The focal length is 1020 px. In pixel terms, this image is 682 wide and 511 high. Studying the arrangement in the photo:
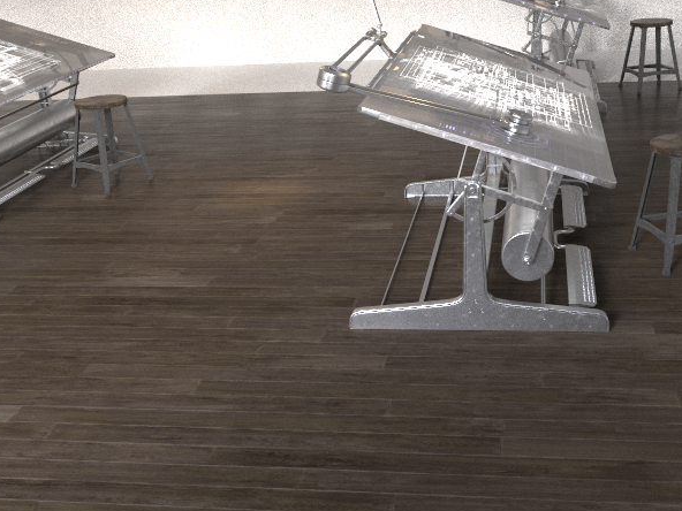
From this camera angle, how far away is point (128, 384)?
3653 millimetres

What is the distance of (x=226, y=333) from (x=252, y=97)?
190 inches

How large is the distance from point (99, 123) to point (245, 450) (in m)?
3.32

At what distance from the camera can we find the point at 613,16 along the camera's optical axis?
9.43m

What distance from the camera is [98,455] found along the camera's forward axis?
3.21m

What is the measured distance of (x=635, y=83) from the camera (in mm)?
8039

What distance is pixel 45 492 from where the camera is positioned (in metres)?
3.03

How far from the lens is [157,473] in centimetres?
309

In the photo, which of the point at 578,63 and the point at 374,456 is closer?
the point at 374,456

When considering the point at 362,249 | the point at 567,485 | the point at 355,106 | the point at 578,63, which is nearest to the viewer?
the point at 567,485

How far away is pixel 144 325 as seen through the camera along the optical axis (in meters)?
4.15

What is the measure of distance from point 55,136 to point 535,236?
452 cm

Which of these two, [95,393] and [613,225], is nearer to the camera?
[95,393]

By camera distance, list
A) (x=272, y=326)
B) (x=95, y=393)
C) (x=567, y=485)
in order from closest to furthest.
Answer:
(x=567, y=485)
(x=95, y=393)
(x=272, y=326)

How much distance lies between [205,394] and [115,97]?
3.09 meters

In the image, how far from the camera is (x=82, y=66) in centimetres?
666

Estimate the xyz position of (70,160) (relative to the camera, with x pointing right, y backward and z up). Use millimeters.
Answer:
(-1741, -6586, 614)

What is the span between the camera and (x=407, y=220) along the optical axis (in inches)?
204

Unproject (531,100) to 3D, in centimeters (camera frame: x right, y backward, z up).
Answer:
(81, -429, 66)

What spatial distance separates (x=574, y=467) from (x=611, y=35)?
7.32 meters

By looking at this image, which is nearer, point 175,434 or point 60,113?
point 175,434

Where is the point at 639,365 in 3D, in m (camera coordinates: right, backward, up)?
(1.03, -3.51, -0.38)

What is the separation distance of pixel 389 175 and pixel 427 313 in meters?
2.22
